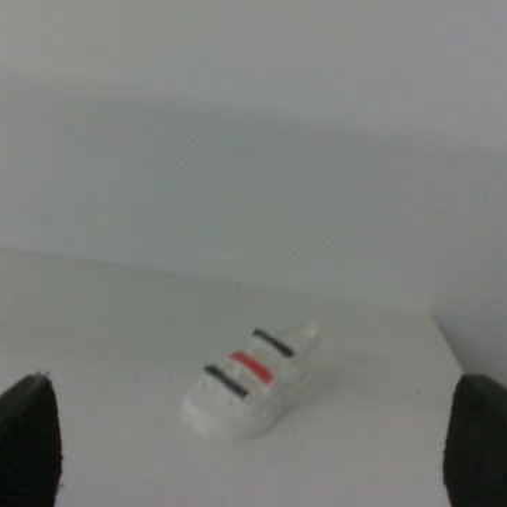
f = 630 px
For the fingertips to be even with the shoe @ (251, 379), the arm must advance 28.1 cm.
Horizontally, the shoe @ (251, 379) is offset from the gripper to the right.
